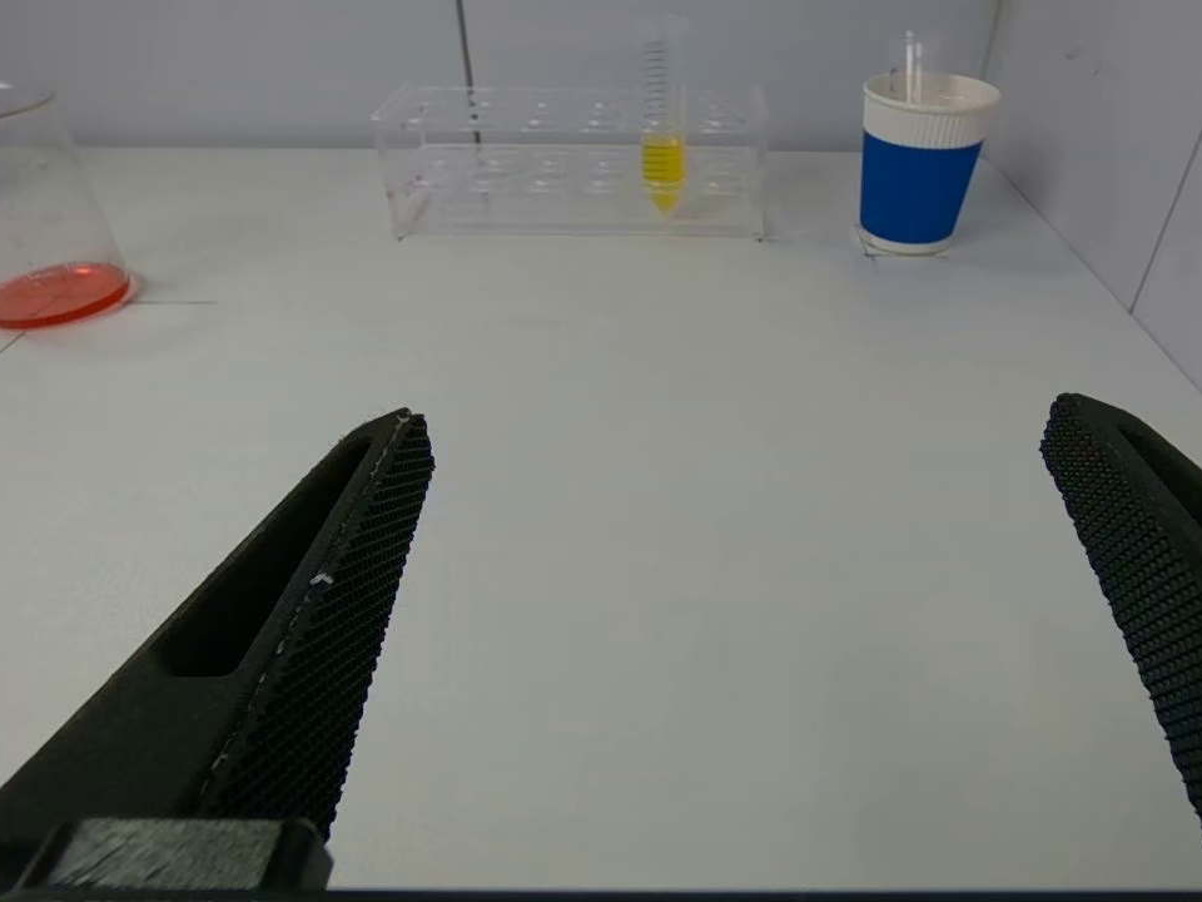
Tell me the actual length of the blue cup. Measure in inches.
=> 4.2
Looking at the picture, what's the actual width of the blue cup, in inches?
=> 2.5
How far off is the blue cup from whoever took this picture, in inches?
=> 17.8
